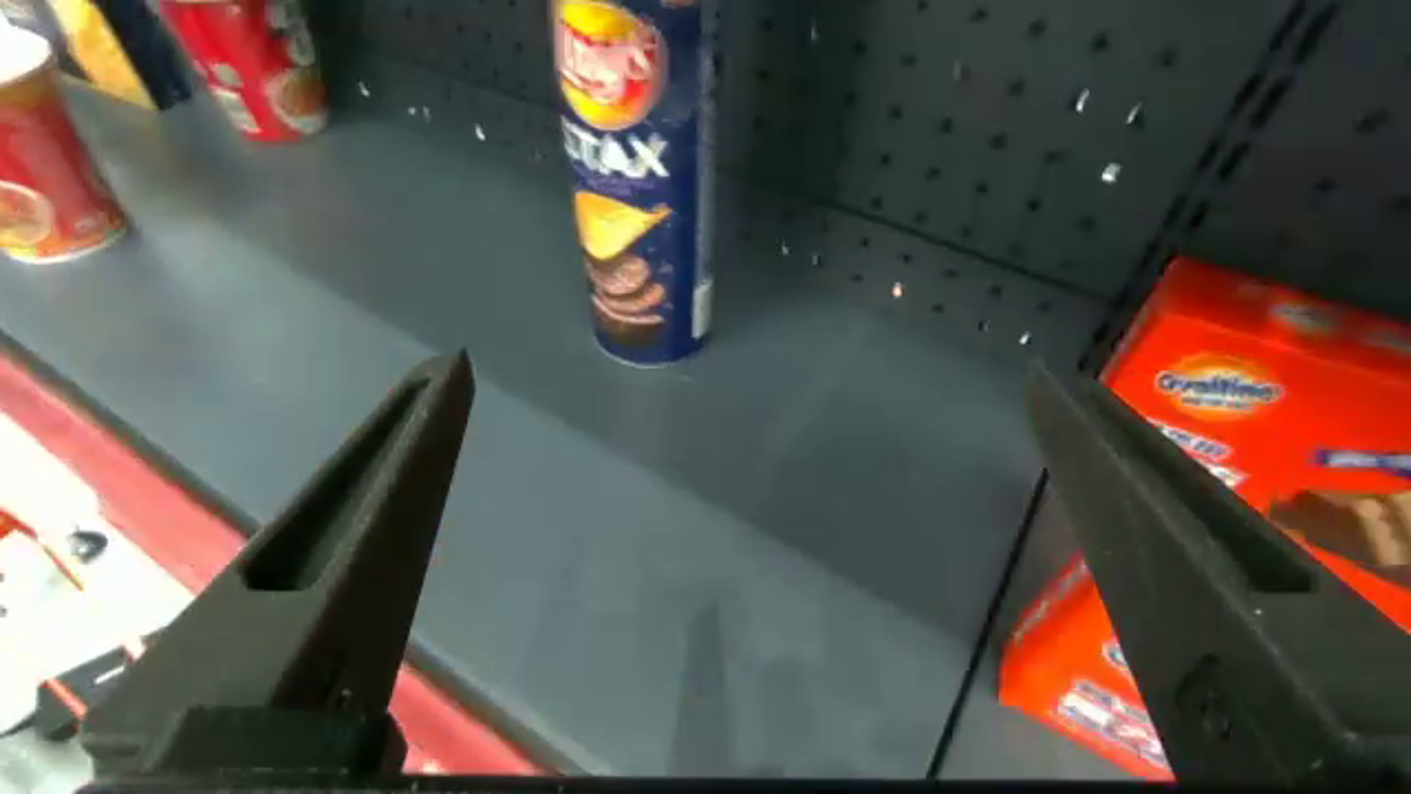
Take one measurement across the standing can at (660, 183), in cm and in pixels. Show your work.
Actual size ≈ 6.2 cm
Endpoints: (574, 183), (713, 183)
Apparent size = 713 − 574 = 139 px
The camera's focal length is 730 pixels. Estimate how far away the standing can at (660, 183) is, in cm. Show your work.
Depth = focal length × actual size ÷ apparent size = 730 × 6.2 ÷ 139 = 32.6 cm
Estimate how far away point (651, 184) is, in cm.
31.4
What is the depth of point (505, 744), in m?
0.277
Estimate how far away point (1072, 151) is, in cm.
33.2
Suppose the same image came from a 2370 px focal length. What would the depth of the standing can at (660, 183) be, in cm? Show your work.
Depth = focal length × actual size ÷ apparent size = 2370 × 6.2 ÷ 139 = 105.7 cm
